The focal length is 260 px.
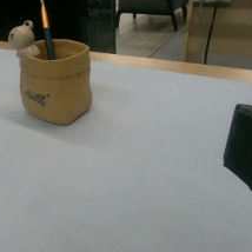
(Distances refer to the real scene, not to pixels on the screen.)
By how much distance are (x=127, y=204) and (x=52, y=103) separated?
13.2 cm

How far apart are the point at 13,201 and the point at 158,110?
7.57 inches

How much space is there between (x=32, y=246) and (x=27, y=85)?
0.168 metres

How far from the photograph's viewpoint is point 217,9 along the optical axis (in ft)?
4.623

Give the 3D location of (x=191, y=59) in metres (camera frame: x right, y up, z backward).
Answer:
(0.380, 0.397, -1.606)

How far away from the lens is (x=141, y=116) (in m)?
0.302

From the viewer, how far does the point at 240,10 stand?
4.523ft

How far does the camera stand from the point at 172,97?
0.340m

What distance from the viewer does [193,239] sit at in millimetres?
175

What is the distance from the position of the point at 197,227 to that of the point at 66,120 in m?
0.164

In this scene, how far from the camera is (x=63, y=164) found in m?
0.229

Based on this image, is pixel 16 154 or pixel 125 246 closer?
pixel 125 246

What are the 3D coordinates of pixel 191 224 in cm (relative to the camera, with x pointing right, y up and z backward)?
(4.3, -6.6, -18.4)

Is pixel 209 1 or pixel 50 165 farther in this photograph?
pixel 209 1

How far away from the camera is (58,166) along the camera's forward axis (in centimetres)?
22.7

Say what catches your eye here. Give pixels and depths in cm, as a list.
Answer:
- pot (57, 81): 25.0 cm

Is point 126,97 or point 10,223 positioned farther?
point 126,97

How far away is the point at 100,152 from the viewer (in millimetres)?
244
